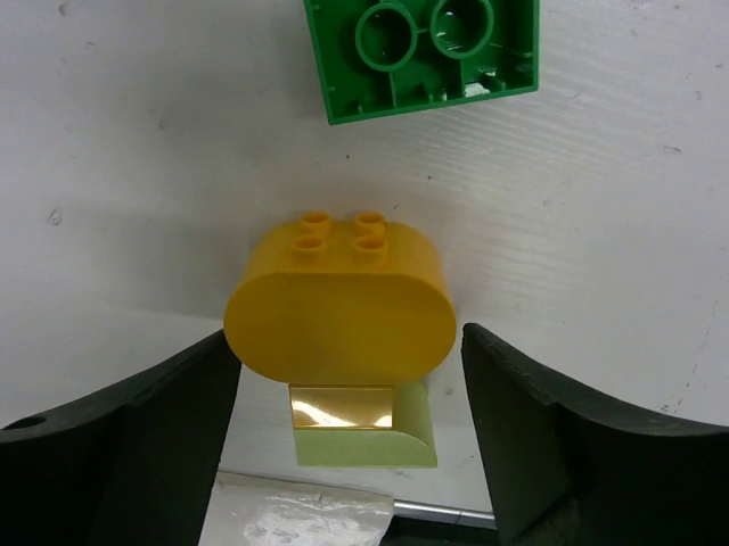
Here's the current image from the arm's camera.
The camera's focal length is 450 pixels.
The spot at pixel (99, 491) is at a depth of 7.0 cm.
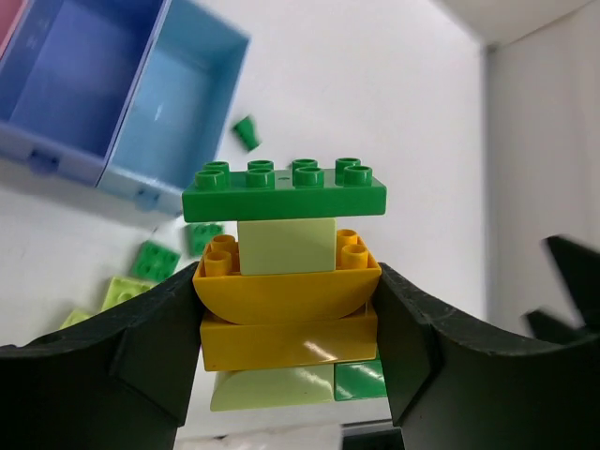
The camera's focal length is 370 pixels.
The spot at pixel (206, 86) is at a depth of 37.7 cm.
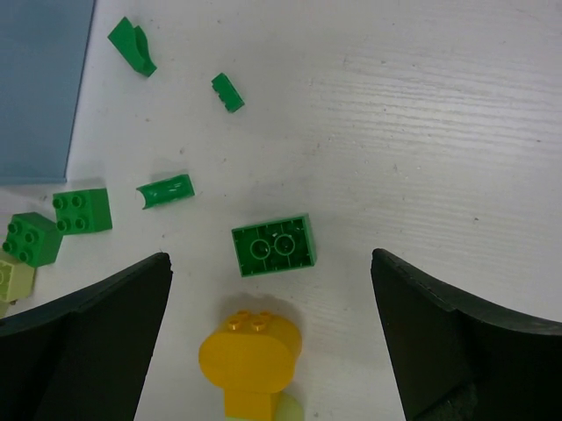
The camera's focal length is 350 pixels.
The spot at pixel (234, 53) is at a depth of 23.1 cm.
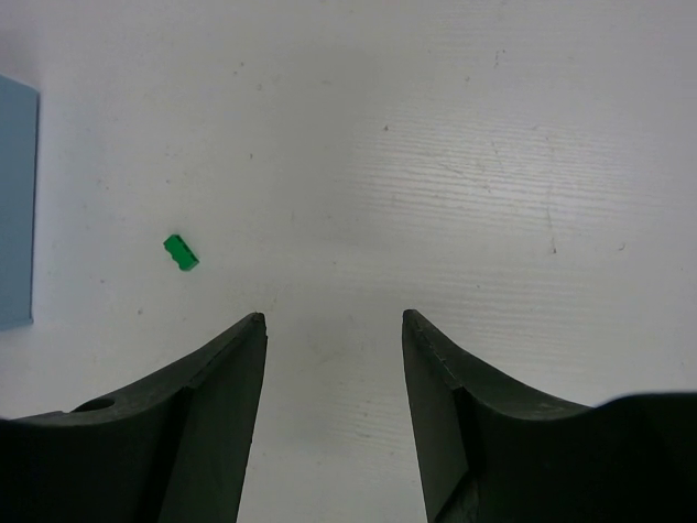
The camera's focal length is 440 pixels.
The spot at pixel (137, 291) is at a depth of 29.5 cm.
